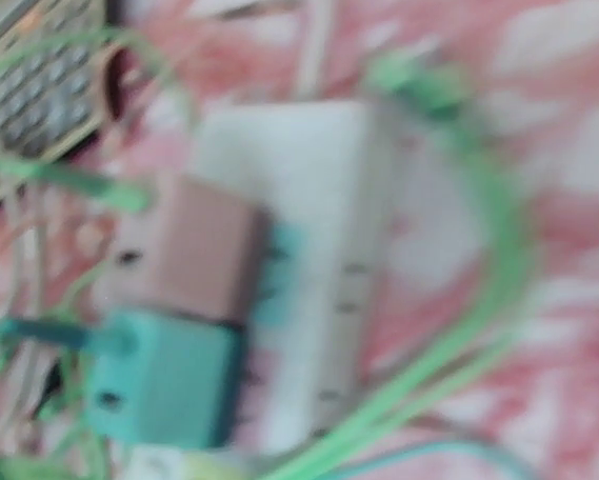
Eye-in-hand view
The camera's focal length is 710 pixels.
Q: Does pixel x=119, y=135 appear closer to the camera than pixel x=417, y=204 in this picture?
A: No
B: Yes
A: A
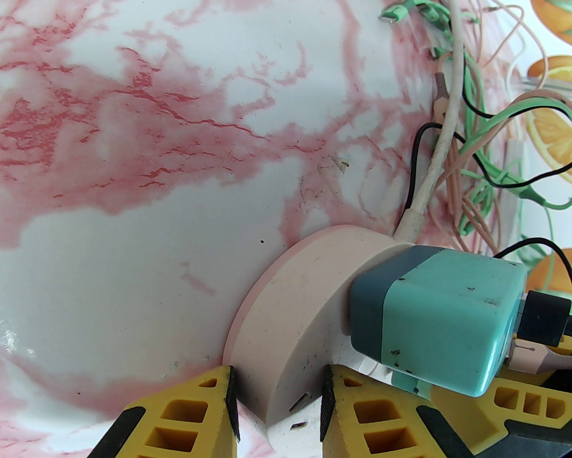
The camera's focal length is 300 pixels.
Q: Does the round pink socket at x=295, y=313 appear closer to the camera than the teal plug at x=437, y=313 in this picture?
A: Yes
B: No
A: B
